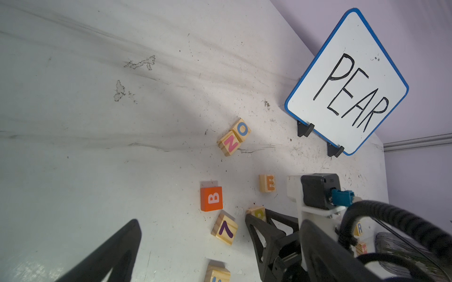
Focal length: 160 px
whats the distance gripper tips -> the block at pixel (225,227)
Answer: 0.148 m
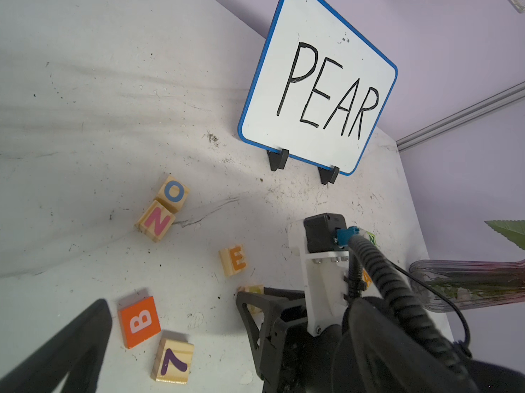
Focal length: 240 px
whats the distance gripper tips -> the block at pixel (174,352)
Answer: 0.166 m
